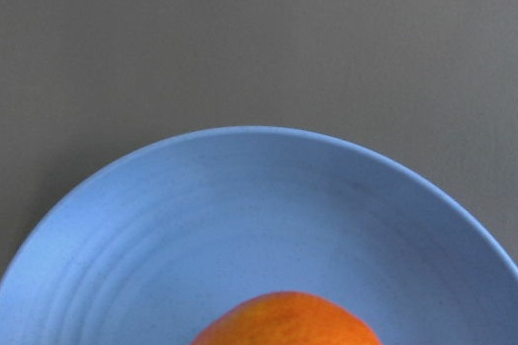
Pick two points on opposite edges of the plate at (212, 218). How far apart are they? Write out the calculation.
Physical size ≈ 18.8 cm
Edge pixels: (16, 256), (507, 256)
Size in the image = 507 - 16 = 491 px
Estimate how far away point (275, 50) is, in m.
0.206
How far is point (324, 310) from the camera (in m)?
0.130
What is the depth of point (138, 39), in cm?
21.4
